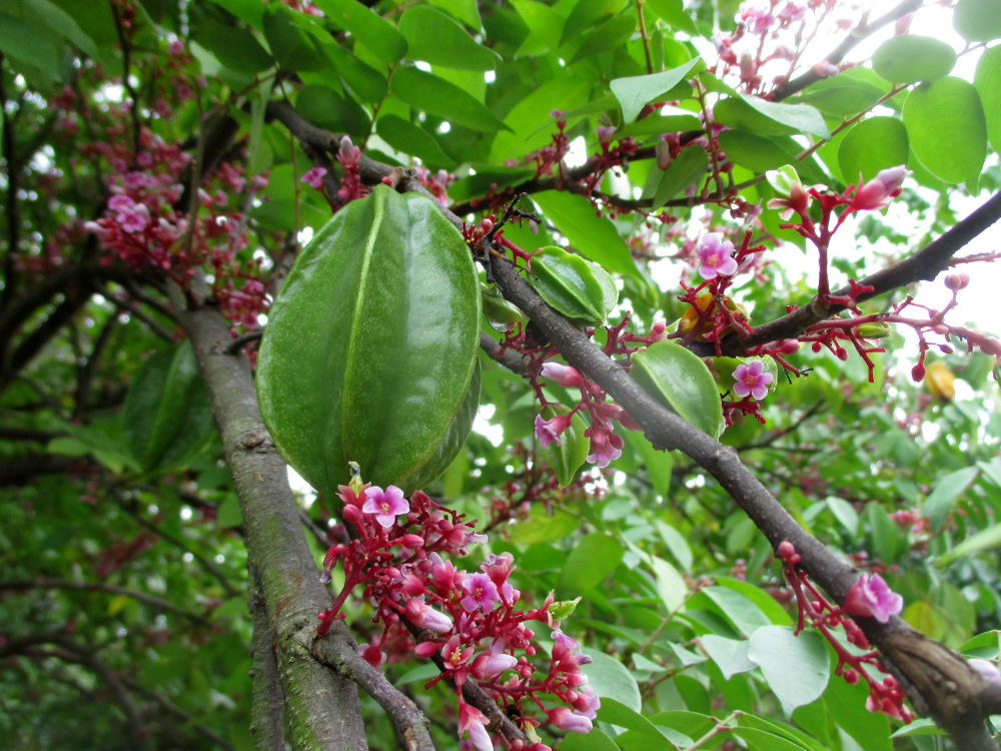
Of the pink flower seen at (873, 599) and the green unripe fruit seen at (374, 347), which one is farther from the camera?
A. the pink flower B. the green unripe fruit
B
